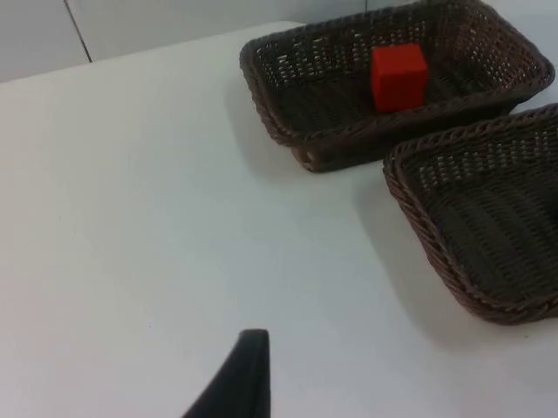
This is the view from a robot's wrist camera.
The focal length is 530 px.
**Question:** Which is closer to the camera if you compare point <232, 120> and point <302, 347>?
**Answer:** point <302, 347>

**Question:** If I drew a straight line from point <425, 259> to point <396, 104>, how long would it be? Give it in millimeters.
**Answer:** about 186 mm

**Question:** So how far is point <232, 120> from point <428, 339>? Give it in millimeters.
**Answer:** about 338 mm

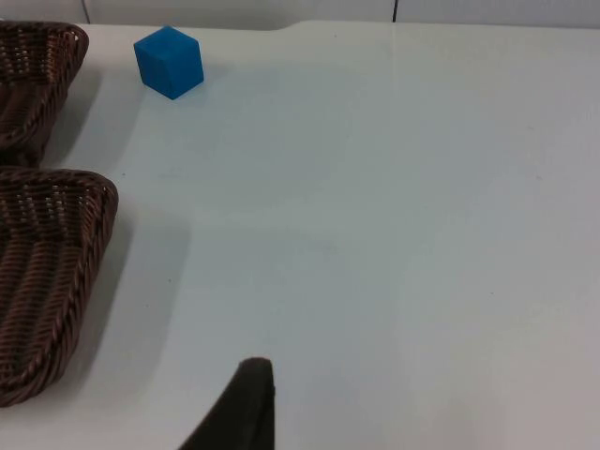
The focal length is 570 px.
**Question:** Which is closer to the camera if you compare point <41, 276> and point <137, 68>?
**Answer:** point <41, 276>

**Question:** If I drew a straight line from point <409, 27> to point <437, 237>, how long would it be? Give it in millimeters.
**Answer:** about 346 mm

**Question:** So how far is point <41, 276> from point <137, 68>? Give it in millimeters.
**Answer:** about 307 mm

